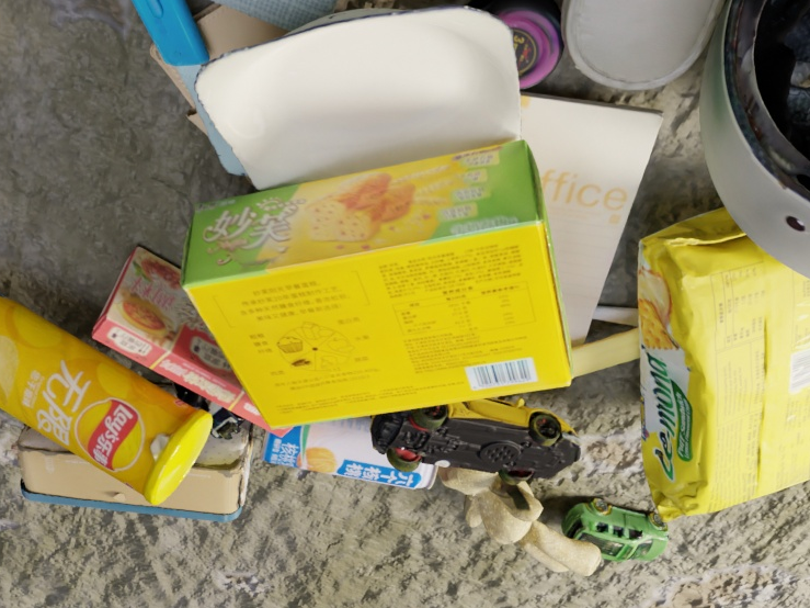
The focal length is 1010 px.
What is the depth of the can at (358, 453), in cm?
77.6
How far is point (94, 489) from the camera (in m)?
0.735
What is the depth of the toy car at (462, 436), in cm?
71.8
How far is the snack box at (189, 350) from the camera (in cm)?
70.6
